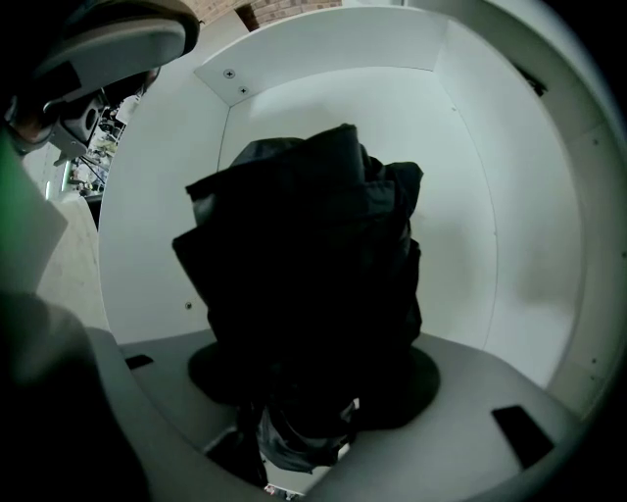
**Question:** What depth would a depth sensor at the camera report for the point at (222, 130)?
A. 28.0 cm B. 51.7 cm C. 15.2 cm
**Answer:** C. 15.2 cm

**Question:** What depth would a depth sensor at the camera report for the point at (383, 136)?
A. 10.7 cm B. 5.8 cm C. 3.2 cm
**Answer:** A. 10.7 cm

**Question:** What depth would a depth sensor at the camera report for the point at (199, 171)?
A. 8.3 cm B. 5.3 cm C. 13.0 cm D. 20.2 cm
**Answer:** C. 13.0 cm

